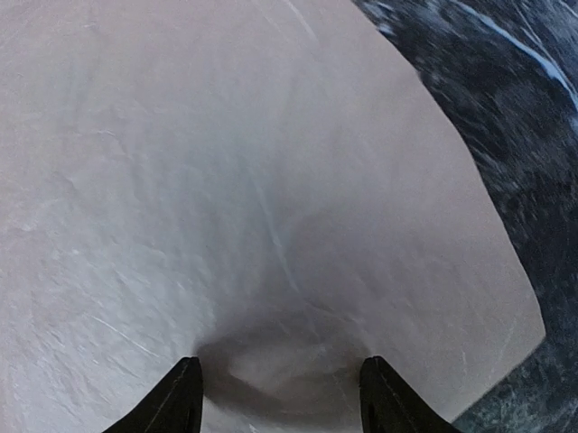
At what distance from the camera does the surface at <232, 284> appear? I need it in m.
0.094 meters

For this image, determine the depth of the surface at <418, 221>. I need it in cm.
9.6 centimeters

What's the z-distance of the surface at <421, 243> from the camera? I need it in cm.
9.5 centimeters

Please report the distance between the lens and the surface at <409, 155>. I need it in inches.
3.8 inches

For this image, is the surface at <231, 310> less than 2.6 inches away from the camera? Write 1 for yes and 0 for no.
0

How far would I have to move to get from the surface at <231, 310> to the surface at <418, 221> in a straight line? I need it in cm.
6.7 centimeters

